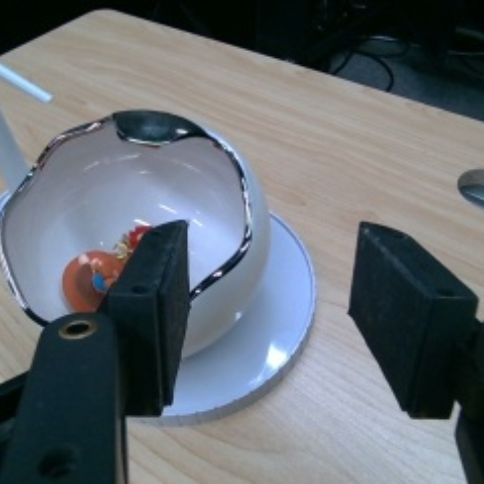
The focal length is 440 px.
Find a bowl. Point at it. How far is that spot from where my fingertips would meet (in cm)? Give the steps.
Where the fingertips would meet: at (269, 267), depth ≈ 11.2 cm
Bowl: at (134, 172), depth ≈ 26.6 cm
Ahead = object depth - fingertip depth = 26.6 - 11.2 = 15.4 cm
Right of the fingertips ≈ -7.0 cm
Down from the fingertips ≈ -4.9 cm
Distance = √(ahead² + right² + down²) = √(15.4² + (-7.0)² + (-4.9)²) = 17.6 cm
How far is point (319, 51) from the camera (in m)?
1.51
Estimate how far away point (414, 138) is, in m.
0.38
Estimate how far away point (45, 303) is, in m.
0.22
